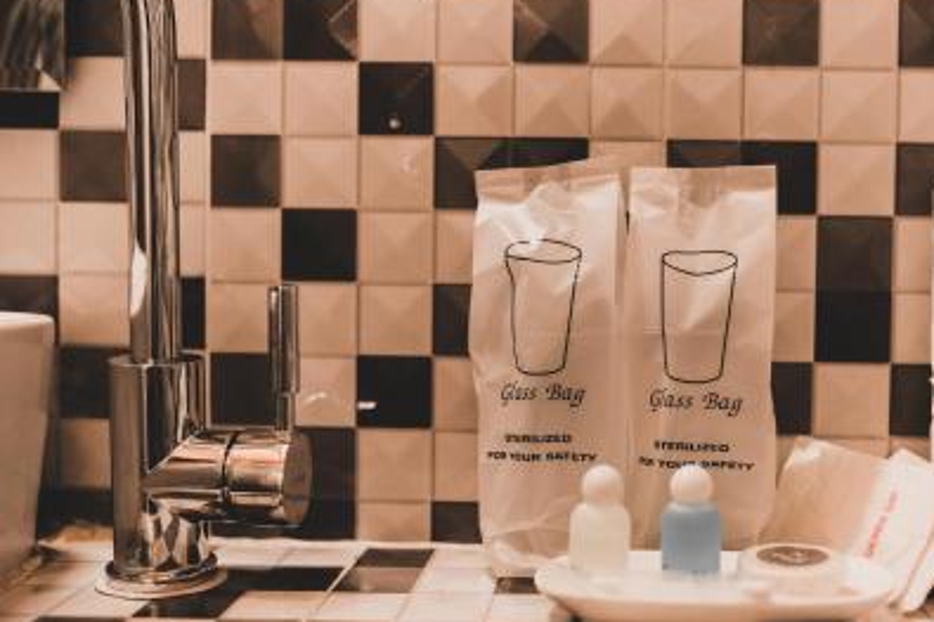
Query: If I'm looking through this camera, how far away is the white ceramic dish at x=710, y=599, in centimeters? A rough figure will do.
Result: The depth is 79 cm.
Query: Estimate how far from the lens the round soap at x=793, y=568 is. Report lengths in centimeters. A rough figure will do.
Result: Its depth is about 80 cm.
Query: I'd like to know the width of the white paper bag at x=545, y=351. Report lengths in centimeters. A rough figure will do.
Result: That'd be about 7 cm.
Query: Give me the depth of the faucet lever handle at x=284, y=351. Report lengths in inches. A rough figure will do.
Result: It's about 34 in away.
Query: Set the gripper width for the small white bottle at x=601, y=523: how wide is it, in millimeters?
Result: About 27 mm.
